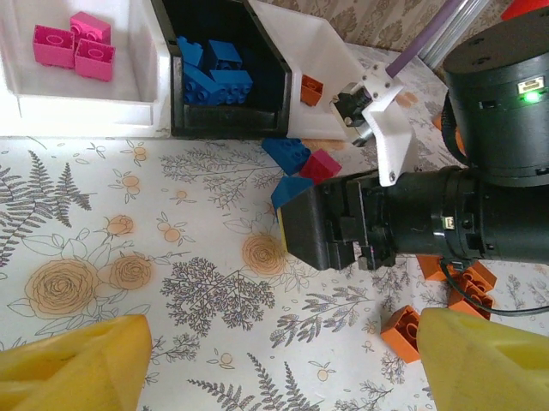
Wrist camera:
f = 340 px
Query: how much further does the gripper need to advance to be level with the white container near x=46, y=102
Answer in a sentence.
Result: Looking down the gripper's axis, the fingertips are behind the white container near x=46, y=102 by 18.0 centimeters.
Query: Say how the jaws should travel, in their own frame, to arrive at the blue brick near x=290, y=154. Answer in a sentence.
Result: The fingertips will meet the blue brick near x=290, y=154 after a gripper-frame move of 1.1 centimeters to the right, 3.3 centimeters down and 27.0 centimeters forward.
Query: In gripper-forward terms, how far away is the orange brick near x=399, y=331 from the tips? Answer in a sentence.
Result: Counting only the direction the gripper points, the orange brick near x=399, y=331 is ahead of the jaw tips by 13.3 centimeters.
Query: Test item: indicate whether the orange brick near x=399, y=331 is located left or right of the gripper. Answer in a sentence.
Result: With respect to the fingers, the orange brick near x=399, y=331 is located on the right.
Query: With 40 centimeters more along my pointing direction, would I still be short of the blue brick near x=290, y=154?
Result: No.
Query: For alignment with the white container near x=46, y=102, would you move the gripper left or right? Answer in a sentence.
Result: For alignment with the white container near x=46, y=102, the direction of travel is left.
